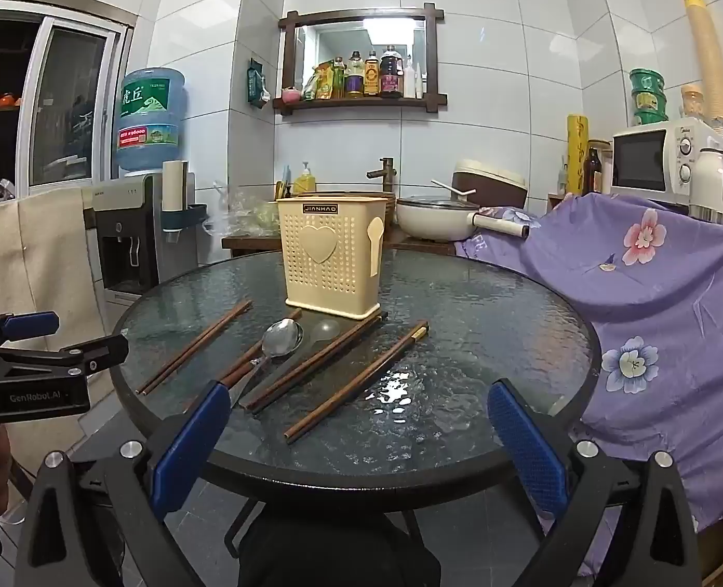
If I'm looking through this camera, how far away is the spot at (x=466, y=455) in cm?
20.0 cm
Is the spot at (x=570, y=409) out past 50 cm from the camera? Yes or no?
no
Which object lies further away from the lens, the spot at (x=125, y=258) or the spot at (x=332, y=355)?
the spot at (x=125, y=258)
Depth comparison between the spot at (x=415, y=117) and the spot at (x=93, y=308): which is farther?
the spot at (x=415, y=117)
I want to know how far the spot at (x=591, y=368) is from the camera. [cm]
29.0 cm
